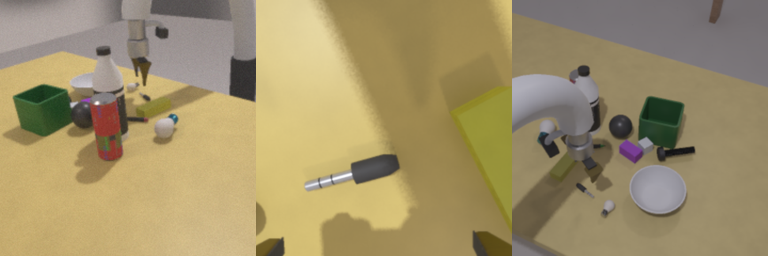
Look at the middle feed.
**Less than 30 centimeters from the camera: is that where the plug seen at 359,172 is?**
yes

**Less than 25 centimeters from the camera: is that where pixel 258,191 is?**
yes

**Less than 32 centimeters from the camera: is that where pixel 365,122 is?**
yes

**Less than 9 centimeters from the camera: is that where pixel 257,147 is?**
no

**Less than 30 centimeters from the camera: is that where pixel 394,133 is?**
yes

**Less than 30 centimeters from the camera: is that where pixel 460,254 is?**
yes

